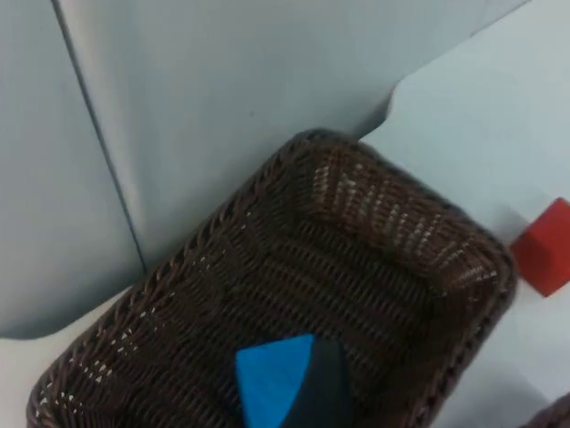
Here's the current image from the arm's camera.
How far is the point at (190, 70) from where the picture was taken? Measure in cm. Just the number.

33.4

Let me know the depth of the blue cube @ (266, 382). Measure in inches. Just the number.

13.0

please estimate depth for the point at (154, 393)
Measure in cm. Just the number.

37.4

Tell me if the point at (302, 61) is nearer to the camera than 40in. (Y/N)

Y

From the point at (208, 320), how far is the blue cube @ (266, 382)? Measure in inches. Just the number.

3.4

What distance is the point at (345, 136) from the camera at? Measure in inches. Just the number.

16.5

